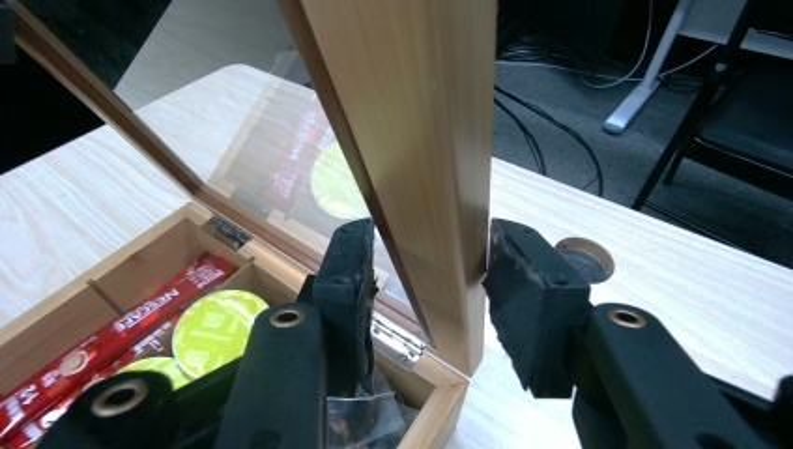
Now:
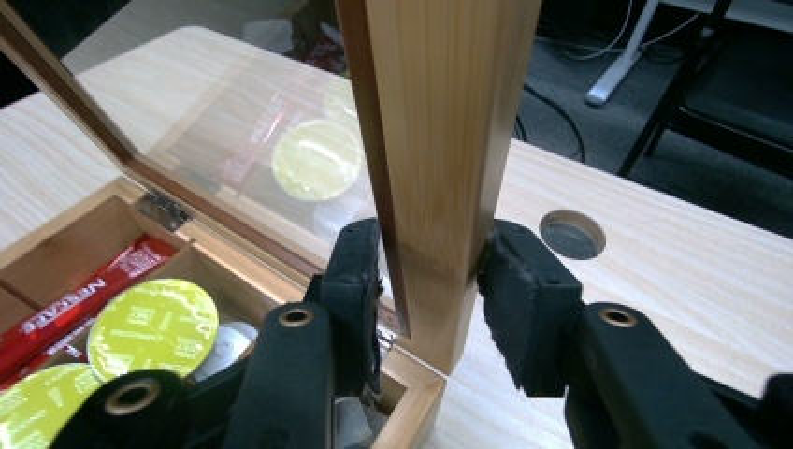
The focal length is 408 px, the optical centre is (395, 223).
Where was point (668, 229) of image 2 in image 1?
[673, 257]
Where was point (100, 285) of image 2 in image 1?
[174, 294]
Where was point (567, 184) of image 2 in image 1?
[579, 213]
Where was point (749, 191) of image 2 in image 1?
[772, 220]
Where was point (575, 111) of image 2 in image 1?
[593, 138]
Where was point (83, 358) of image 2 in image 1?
[167, 353]
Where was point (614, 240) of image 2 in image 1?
[622, 266]
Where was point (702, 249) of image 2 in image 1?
[705, 277]
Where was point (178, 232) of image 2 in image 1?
[240, 252]
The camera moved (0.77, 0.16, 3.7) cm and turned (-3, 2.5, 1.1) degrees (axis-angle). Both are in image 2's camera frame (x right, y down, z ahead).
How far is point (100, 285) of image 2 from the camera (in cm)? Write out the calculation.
In image 1: (174, 294)
Lens distortion: small
Corrected for the turn = (174, 294) rotated by (3, -2.5, -1.1) degrees = (154, 278)
Disparity in x = 154 - 100 = 54 px
Pixels from centre = 154 - 395 = -241 px
Depth = (focal length × move right - pixels from centre × move ahead) / disparity = (408 × 0.77 - (-241) × 3.7) / 54 = (314.16 - (-891.7)) / 54 = 1205.86 / 54 = 22.3 cm
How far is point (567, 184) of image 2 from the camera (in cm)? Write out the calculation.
In image 1: (579, 213)
Lens distortion: small
Corrected for the turn = (579, 213) rotated by (3, -2.5, -1.1) degrees = (558, 189)
Disparity in x = 558 - 567 = -9 px, too small to triangulate
Depth ≈ 34.9 cm
